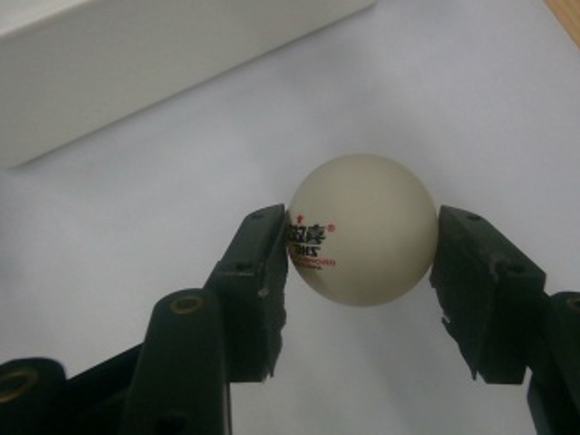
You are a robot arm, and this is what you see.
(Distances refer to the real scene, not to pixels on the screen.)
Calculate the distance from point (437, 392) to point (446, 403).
8 mm
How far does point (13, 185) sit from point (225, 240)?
122 mm
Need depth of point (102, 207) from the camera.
234 mm
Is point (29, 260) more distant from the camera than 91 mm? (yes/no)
yes
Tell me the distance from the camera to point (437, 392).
220 mm
